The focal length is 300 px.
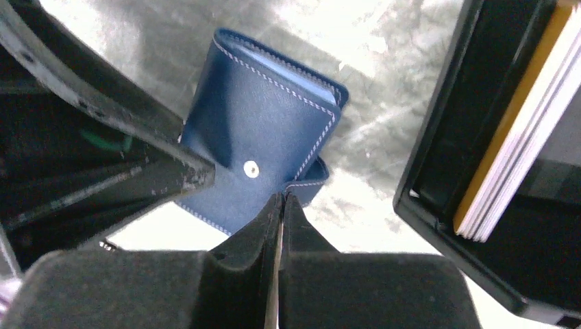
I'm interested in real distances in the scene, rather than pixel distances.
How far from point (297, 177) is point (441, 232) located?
71 millimetres

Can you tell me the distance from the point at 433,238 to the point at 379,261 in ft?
0.375

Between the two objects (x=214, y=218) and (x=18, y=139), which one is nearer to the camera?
(x=18, y=139)

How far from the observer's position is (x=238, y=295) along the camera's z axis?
0.048m

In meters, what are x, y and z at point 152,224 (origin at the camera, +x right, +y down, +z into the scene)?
(-0.116, 0.050, 0.240)

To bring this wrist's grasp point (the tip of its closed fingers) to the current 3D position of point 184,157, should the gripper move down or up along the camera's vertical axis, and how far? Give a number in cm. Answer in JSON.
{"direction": "up", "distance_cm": 2.1}

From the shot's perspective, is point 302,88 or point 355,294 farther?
point 302,88

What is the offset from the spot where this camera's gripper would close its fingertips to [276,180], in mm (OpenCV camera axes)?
(-4, -10, 7)

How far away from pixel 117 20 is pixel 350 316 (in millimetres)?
195

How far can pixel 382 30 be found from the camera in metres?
0.141

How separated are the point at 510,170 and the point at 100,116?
0.138 m

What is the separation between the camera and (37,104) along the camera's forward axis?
0.270 feet

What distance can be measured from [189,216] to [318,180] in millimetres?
115

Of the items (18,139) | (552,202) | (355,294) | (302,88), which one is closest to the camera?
(355,294)

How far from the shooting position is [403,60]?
0.478 ft

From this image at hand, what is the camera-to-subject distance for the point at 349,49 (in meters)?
0.148

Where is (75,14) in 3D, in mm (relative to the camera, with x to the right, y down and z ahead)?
(-125, -84, 167)

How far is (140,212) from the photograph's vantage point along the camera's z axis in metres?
0.125

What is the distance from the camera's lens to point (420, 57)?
144 millimetres

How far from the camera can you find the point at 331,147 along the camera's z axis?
176 millimetres

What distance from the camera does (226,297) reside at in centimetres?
4.4

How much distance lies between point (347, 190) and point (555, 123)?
0.112 metres

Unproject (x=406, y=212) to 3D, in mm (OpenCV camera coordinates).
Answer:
(53, 24, 143)

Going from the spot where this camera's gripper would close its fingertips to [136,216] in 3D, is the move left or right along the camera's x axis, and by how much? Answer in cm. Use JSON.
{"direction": "left", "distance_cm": 6.1}

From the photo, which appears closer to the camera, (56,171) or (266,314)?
(266,314)

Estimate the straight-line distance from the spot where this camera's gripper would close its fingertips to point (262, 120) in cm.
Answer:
4.1

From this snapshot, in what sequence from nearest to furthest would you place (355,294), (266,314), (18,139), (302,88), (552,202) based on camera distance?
(355,294)
(266,314)
(18,139)
(302,88)
(552,202)
